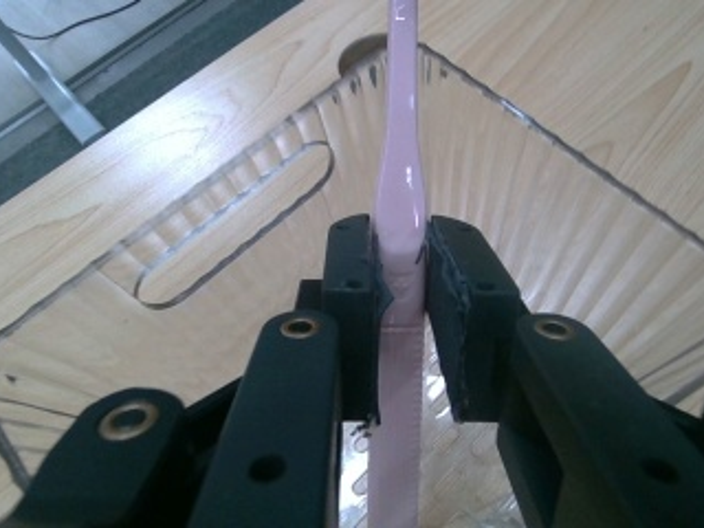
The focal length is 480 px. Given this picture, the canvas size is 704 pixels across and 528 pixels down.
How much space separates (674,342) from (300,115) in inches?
8.26

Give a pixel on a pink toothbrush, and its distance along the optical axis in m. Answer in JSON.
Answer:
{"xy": [401, 199], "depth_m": 0.104}

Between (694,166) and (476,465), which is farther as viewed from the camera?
(694,166)

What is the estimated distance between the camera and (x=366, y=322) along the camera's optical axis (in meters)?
0.08

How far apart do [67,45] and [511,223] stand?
63.82 inches

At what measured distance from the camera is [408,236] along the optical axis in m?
0.10

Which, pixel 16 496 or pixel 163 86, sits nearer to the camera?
pixel 16 496

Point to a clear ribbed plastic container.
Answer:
(606, 188)

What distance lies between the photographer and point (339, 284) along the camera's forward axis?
0.273ft

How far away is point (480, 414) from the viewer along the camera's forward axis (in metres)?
0.09

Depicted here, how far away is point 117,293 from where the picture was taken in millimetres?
230

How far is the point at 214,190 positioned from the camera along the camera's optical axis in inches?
9.89

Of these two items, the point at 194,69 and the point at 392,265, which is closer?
the point at 392,265

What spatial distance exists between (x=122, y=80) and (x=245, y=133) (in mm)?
1237

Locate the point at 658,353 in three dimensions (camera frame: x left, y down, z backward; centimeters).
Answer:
(-11.6, 3.4, -17.5)

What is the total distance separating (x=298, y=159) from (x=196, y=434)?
20.0 centimetres

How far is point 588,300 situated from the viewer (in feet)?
0.62

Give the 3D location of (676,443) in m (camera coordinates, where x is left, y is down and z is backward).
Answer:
(-0.037, 0.021, -0.053)

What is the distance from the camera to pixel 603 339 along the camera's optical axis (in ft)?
0.59
